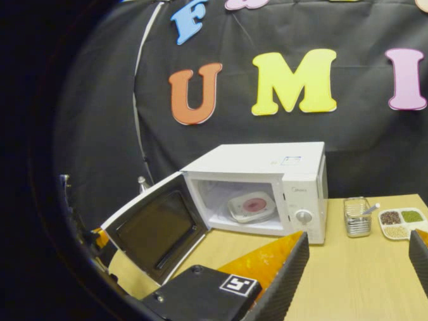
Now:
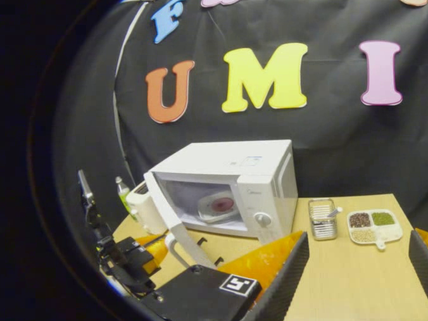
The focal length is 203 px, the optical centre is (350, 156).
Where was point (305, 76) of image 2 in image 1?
[335, 82]
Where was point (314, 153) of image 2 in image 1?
[343, 155]
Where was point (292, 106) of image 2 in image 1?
[323, 110]
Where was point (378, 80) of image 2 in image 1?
[404, 86]
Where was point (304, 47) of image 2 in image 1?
[333, 53]
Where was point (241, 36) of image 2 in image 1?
[269, 40]
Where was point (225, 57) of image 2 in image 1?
[254, 61]
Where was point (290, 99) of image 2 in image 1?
[320, 103]
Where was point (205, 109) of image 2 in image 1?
[232, 112]
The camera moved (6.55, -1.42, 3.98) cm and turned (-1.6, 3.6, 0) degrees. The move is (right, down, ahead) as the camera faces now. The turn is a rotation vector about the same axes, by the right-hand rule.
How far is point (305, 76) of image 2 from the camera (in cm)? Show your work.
Match in image 1: (335, 82)
Lens distortion: too large to triangulate
Depth by eye ~ 73.5 cm
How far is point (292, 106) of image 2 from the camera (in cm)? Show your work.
Match in image 1: (323, 110)
Lens distortion: too large to triangulate
Depth by eye ~ 76.7 cm
